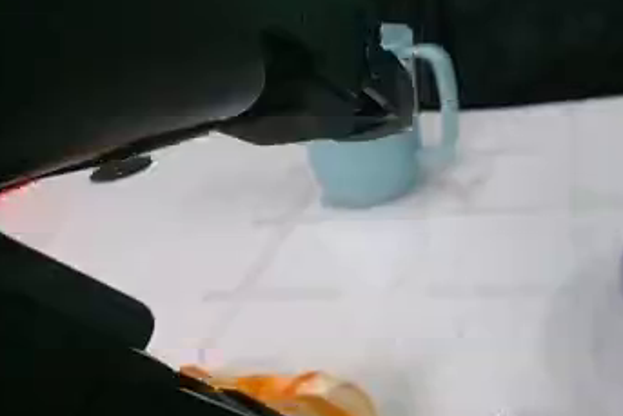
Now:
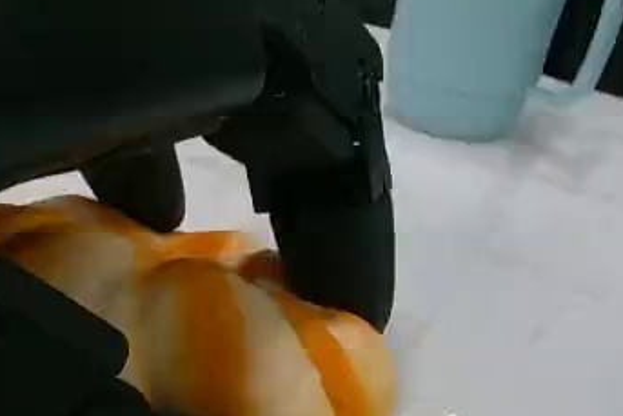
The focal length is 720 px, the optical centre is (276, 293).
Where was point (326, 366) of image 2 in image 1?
[315, 412]
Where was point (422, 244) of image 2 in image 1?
[370, 299]
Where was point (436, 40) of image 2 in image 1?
[335, 146]
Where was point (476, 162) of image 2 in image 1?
[396, 217]
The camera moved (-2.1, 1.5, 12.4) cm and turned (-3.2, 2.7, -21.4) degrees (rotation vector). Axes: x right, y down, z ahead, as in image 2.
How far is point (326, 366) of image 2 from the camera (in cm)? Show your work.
Same point in image 1: (315, 412)
Lens distortion: small
Without the rotation = (315, 412) rotated by (3.2, -2.7, 21.4) degrees = (243, 372)
Shift in x = 243 - 326 = -83 px
Pixels from centre = 243 - 276 = -33 px
Depth = (focal length * move right - pixels from centre * move ahead) / shift = (720 * (-2.1) - (-33) * 12.4) / (-83) = (-1512 - (-409.2)) / (-83) = -1102.8 / (-83) = 13.3 cm
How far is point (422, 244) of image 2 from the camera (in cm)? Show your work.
Same point in image 1: (370, 299)
Lens distortion: small
Without the rotation = (370, 299) rotated by (3.2, -2.7, 21.4) degrees = (335, 287)
Shift in x = 335 - 422 = -87 px
Pixels from centre = 335 - 276 = 59 px
Depth = (focal length * move right - pixels from centre * move ahead) / shift = (720 * (-2.1) - 59 * 12.4) / (-87) = (-1512 - 731.6) / (-87) = -2243.6 / (-87) = 25.8 cm
